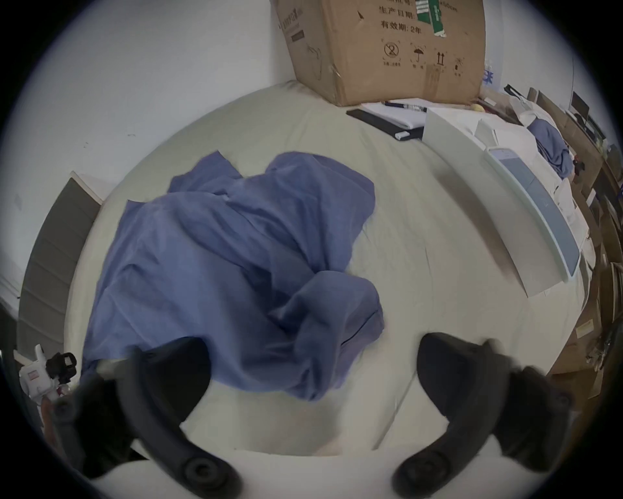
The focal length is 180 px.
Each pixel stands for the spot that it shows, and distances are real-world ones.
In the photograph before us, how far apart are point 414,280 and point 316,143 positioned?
24.9 centimetres

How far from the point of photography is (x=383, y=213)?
18.4cm

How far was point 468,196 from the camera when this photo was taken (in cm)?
17.2

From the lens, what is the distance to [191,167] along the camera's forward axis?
1.093ft

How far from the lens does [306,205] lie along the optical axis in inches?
7.32

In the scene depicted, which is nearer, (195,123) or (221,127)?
(221,127)

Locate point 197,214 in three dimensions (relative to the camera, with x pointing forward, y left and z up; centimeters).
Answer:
(22.4, 15.9, 4.9)

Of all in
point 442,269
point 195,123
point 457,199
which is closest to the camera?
point 442,269

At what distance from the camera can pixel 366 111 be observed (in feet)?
0.981

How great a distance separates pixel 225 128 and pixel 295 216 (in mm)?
442

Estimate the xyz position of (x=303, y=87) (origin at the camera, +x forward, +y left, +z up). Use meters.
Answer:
(0.507, 0.029, 0.594)

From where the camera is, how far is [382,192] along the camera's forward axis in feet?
0.648

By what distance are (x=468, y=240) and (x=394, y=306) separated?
114 millimetres

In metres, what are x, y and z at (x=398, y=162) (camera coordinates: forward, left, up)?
(0.217, -0.120, 0.120)

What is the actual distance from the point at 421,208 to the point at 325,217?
10.9cm

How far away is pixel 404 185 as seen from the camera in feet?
0.644

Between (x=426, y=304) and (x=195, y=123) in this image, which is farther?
(x=195, y=123)

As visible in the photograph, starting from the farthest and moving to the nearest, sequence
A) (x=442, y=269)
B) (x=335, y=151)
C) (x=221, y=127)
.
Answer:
(x=221, y=127) → (x=335, y=151) → (x=442, y=269)

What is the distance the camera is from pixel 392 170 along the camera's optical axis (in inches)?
8.33

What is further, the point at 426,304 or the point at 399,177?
the point at 399,177

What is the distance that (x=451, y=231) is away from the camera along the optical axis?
0.521ft

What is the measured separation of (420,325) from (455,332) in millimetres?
36

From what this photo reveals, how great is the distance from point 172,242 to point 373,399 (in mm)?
287
